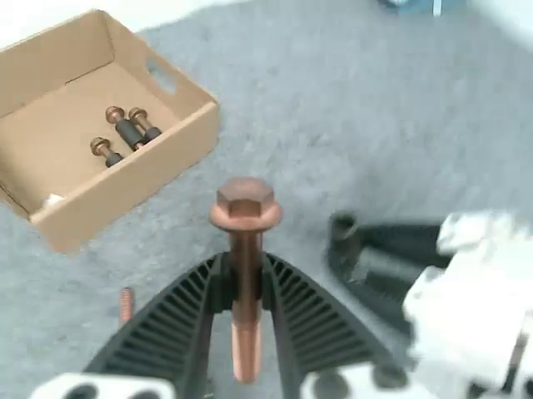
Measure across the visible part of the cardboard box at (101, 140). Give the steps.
True span ≈ 20.0 cm
Opposite edges: (27, 39), (145, 199)
Span in the image = √((145 - 27)² + (199 - 39)²) = 199 px
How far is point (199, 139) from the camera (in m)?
0.37
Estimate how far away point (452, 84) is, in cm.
52.7
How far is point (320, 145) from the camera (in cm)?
43.6
